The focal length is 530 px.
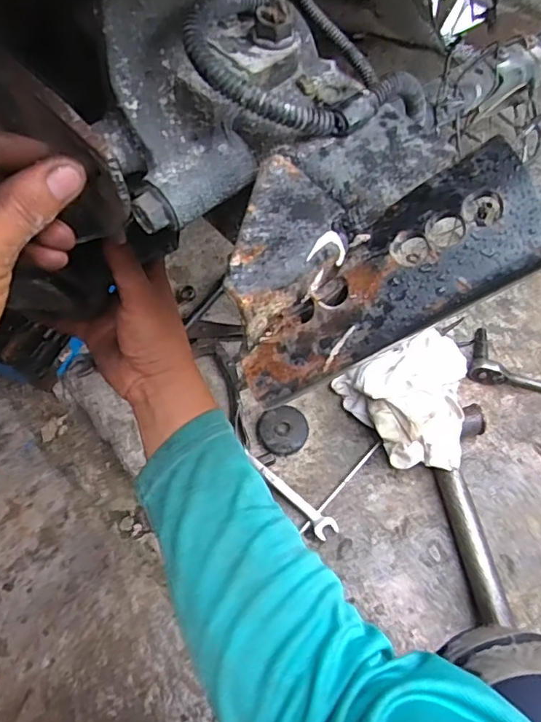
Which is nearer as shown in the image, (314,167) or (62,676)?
(314,167)

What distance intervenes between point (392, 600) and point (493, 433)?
0.25m

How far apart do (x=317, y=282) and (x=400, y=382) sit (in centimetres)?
44.0

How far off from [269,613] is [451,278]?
9.29 inches

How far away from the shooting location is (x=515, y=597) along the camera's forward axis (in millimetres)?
622

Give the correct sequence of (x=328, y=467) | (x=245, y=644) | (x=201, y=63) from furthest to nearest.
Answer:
(x=328, y=467) > (x=245, y=644) > (x=201, y=63)

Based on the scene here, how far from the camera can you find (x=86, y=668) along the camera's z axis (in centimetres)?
61.8

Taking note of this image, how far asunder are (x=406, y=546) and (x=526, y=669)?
0.34 m

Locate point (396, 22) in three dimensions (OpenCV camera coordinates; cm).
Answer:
(28.8, -77.3, 116.9)

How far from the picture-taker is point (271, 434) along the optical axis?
27.56 inches

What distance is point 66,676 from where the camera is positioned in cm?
61.4

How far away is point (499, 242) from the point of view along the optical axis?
7.69 inches

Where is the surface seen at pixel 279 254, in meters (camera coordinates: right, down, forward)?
(0.004, -0.044, 0.218)

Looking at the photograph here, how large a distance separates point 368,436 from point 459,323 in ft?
0.75

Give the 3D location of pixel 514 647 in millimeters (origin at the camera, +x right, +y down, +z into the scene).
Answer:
(147, 172, 326)

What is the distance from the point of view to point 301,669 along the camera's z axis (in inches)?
12.36

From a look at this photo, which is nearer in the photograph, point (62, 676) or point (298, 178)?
point (298, 178)

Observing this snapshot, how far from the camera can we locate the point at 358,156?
235mm

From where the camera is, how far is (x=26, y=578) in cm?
65.6

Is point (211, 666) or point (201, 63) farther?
point (211, 666)

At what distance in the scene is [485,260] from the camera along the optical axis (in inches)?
7.76

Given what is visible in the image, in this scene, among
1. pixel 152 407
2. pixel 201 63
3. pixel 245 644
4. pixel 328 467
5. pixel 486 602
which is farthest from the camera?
pixel 328 467

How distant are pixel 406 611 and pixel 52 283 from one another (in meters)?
0.52
